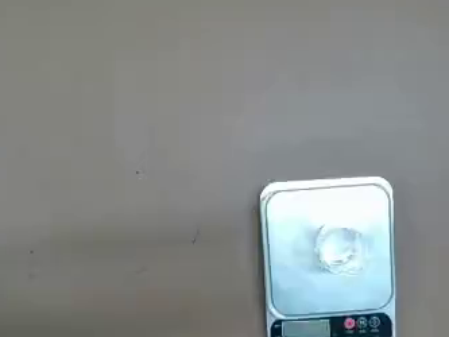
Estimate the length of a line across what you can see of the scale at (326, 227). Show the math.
True size ≈ 14.2 cm
Opposite edges: (264, 271), (394, 264)
Size in pixels = √((394 - 264)² + (271 - 264)²) = 130 px
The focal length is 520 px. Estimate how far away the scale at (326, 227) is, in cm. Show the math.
Distance = focal length × true size / size in pixels = 520 × 14.2 / 130 = 56.8 cm
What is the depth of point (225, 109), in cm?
58.3
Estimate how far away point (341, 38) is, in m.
0.571
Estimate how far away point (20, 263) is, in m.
0.608
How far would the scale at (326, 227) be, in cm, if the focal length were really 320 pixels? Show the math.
Distance = focal length × true size / size in pixels = 320 × 14.2 / 130 = 35.0 cm
